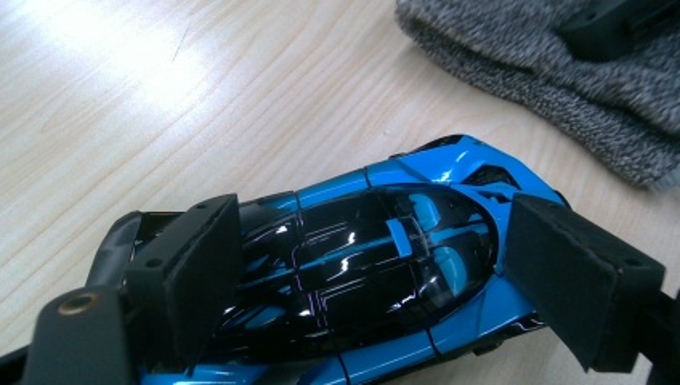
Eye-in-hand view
1. Roughly how far is pixel x=71, y=206 from pixel x=109, y=141 in the actual scene, in centimetres? Leave out the unit.
3.4
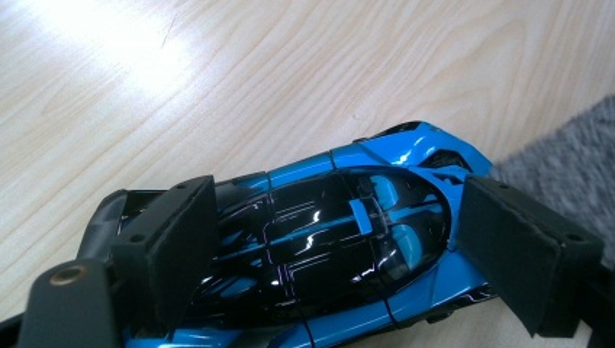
2. Roughly how far is pixel x=327, y=18 from pixel x=308, y=135 in the actual scene, in centimetres? Leave out the unit.
8.4
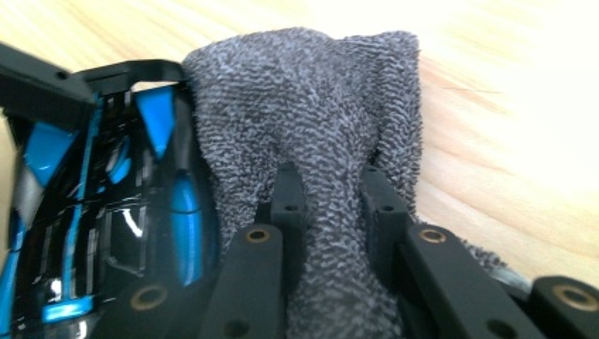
3. Roughly how far is pixel x=301, y=232 from pixel x=307, y=319 in the actual scene, in centimetres? Leave out the unit.
1.9
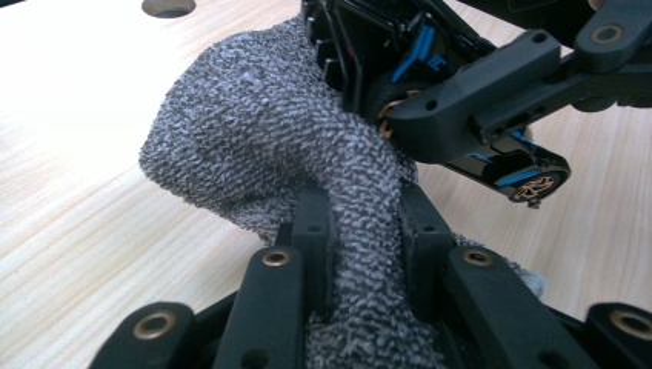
4. Roughly how far is pixel x=123, y=77 from pixel x=557, y=43 in the actual scene, in centimetres? Leave out the unit.
28.5
